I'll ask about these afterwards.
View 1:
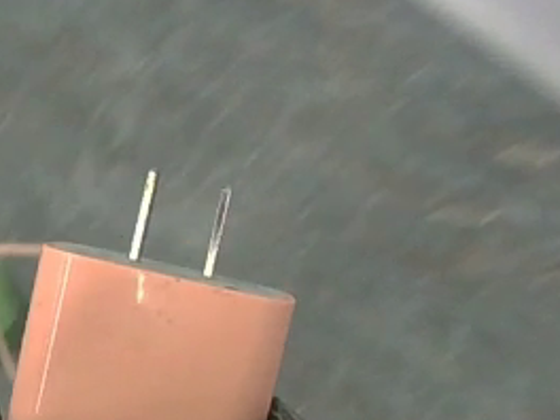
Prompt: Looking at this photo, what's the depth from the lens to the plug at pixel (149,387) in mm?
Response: 129 mm

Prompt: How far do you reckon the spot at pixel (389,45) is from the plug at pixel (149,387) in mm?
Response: 477 mm

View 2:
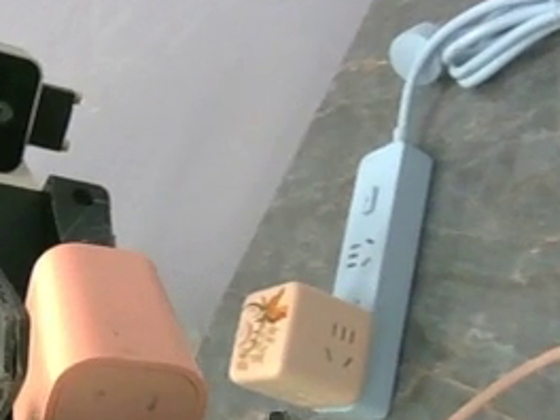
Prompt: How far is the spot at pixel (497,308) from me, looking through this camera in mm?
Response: 452 mm

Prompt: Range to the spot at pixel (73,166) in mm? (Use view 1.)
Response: 488 mm

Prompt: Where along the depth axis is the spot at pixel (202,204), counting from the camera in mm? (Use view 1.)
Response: 491 mm

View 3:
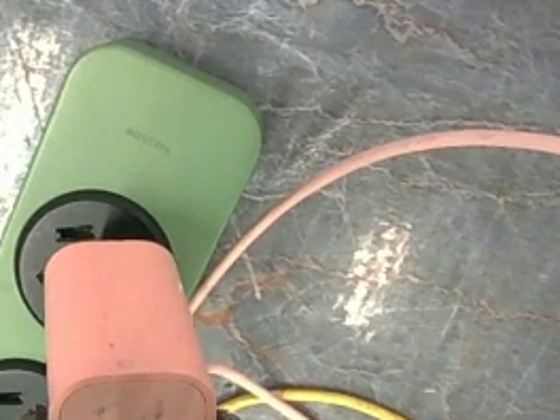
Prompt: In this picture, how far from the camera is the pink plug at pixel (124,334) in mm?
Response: 136 mm

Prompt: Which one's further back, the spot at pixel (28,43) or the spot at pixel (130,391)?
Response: The spot at pixel (28,43)

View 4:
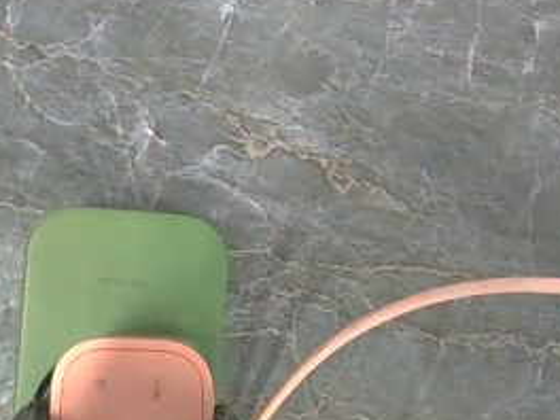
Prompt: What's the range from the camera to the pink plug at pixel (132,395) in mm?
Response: 134 mm

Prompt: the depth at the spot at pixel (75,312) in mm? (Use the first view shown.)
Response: 129 mm

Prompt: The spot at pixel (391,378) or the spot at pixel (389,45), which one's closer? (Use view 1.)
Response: The spot at pixel (391,378)

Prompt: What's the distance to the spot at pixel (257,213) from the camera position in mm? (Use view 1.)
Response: 494 mm

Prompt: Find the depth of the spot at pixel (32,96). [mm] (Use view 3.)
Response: 206 mm

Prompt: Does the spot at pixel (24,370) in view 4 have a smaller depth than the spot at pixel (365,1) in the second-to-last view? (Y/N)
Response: Y

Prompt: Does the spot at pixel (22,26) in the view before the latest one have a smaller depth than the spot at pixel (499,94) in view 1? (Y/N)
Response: Y

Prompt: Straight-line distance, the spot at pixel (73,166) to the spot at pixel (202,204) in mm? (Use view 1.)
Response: 80 mm

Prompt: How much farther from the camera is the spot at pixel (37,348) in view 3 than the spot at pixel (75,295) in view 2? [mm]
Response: 43 mm

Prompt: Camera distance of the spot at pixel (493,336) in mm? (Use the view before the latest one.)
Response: 223 mm

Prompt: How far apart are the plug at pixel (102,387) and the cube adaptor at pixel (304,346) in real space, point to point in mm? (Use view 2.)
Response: 331 mm

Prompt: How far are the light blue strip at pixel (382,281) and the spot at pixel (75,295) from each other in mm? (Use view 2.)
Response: 372 mm

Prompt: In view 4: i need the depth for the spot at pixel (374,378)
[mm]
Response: 216 mm

